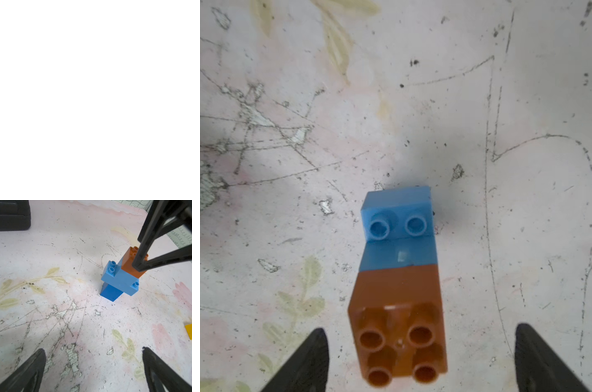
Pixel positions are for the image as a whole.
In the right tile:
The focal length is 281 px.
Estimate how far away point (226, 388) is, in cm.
23.9
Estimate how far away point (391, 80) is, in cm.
16.0
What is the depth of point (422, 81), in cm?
16.0
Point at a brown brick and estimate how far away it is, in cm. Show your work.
Location: (396, 294)
Opposite edges: (353, 331), (443, 322)
Size in the image = sqrt((443 - 353)**2 + (331 - 322)**2) = 90 px
True size ~ 2.9 cm
Distance = focal length * true size / size in the image = 281 * 2.9 / 90 = 9.1 cm
